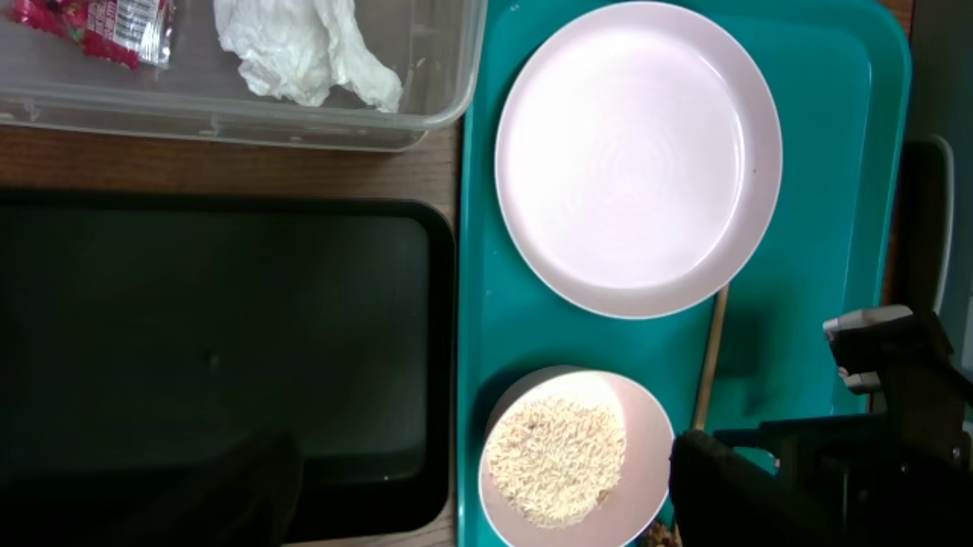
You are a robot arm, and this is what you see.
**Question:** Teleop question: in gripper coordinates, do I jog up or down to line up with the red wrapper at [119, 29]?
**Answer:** up

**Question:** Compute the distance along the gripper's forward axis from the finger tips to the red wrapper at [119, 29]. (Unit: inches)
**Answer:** 7.6 in

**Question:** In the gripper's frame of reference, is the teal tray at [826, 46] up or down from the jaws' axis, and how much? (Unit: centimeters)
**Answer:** up 6.6 cm

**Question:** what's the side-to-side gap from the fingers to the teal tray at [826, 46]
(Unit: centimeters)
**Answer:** right 22.9 cm

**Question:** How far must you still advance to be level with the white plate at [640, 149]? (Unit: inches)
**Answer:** 9.6 in

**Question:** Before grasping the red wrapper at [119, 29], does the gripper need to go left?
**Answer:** yep

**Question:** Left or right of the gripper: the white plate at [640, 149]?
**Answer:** right

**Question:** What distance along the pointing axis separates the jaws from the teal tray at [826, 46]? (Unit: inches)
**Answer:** 11.6 in

